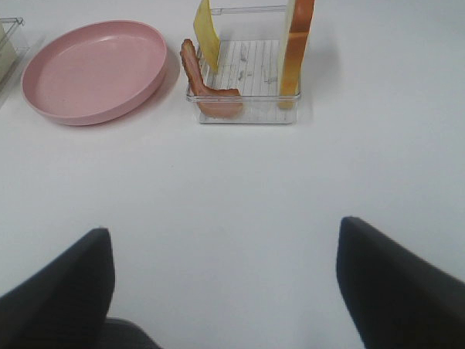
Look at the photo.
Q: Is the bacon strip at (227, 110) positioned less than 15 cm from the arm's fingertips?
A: no
